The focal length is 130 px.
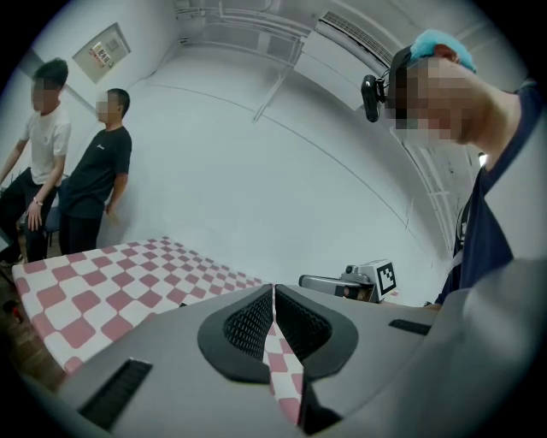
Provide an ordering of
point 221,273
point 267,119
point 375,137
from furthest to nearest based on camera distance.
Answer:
point 375,137 > point 267,119 > point 221,273

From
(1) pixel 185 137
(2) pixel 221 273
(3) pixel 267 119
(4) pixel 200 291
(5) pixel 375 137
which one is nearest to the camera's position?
(4) pixel 200 291

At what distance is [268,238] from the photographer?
3.431ft

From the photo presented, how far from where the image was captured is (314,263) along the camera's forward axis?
113.2 cm

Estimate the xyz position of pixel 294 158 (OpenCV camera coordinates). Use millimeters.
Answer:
(193, -549, 1091)

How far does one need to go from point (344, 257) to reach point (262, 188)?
3.475 feet

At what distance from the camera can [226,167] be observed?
38.41 inches

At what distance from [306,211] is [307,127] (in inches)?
33.94

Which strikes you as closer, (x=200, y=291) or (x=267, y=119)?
(x=200, y=291)

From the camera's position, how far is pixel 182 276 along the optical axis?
55.1cm

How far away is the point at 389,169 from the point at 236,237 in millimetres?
2132

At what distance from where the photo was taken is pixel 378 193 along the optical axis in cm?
131.5

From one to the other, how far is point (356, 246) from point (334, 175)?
79.1cm

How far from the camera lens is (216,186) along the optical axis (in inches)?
37.83

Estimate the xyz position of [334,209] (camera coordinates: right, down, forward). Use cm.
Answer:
(59.5, -10.0, 117.4)

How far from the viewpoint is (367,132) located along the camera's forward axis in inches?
51.25

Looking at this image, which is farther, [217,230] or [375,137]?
[375,137]

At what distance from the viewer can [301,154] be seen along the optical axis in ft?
3.626

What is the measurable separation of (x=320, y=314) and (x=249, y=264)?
103.4 centimetres

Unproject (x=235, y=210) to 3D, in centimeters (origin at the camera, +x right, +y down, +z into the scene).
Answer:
(-29.6, -7.4, 99.2)

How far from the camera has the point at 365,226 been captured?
49.76 inches

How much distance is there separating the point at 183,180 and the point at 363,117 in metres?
2.323

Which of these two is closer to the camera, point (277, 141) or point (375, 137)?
point (277, 141)
